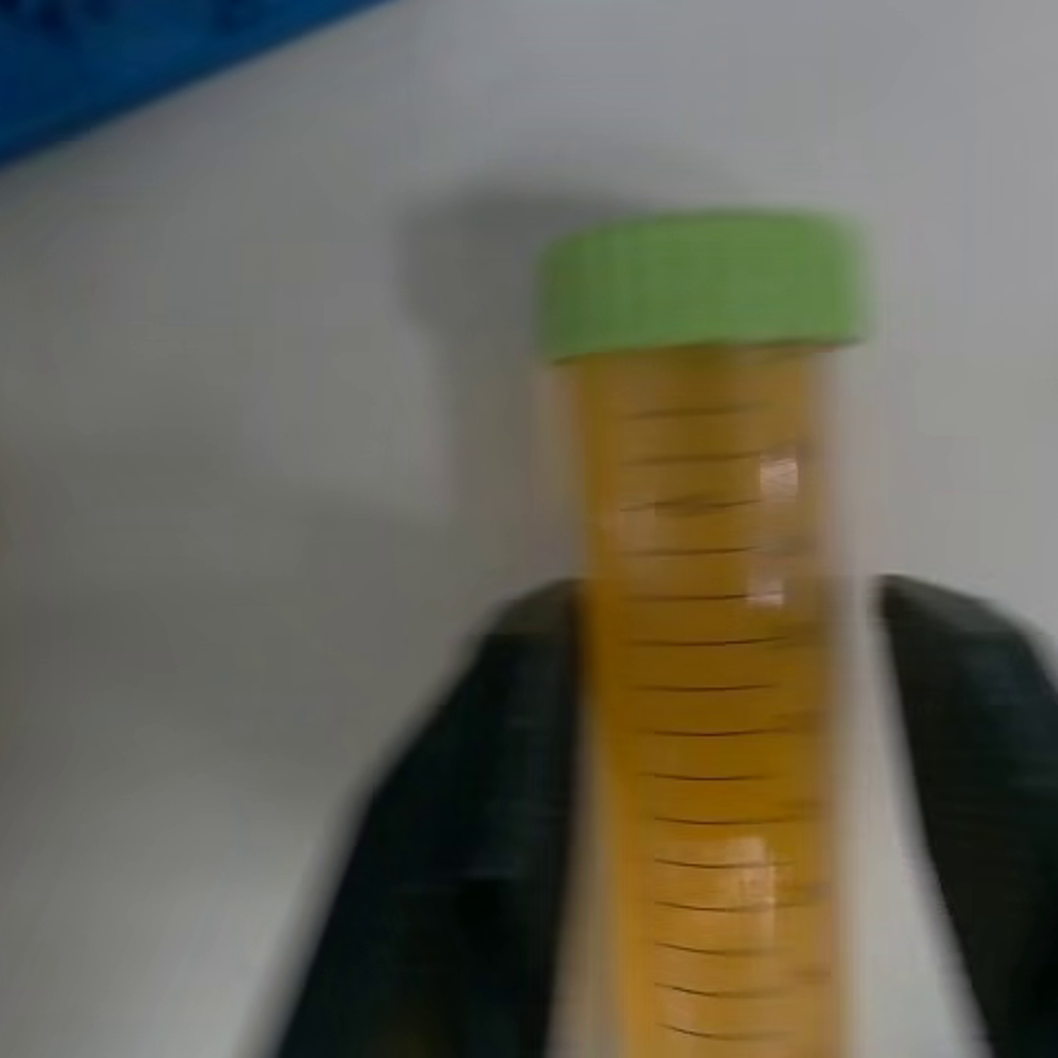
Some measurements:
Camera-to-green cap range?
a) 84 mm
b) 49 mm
a
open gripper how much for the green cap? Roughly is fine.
12 mm
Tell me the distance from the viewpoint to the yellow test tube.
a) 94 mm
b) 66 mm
a
